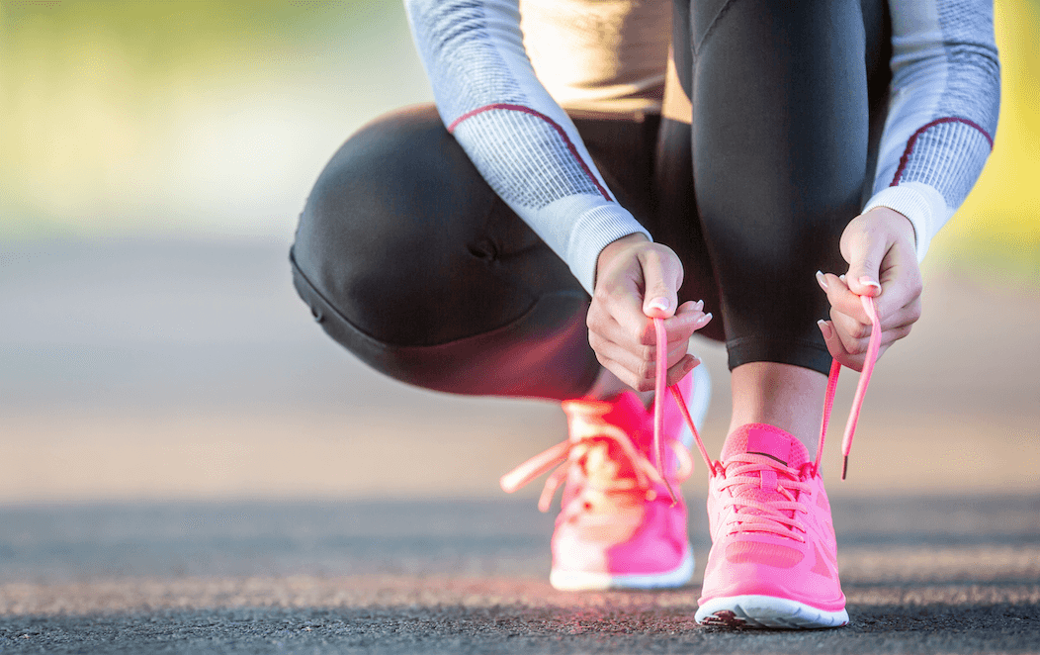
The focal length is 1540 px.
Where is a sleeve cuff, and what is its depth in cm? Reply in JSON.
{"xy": [914, 210], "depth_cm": 109.0}
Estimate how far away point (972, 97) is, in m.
1.182
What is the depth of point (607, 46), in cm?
137.5
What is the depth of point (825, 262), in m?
1.106
